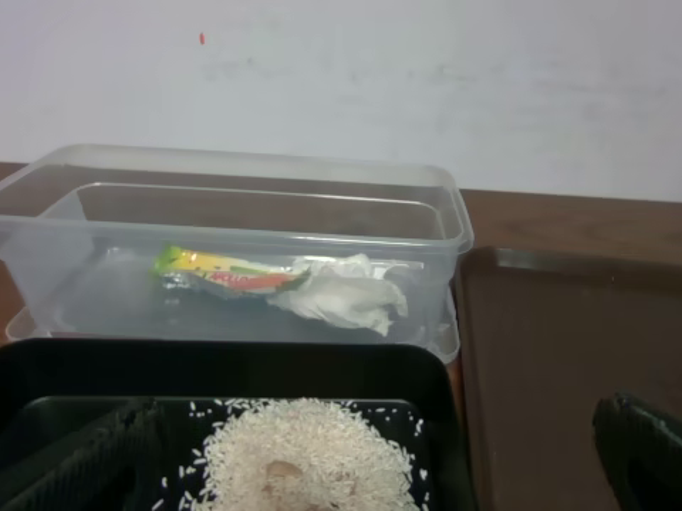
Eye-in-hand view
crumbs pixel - (304, 453)
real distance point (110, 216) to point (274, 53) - 26.4 cm
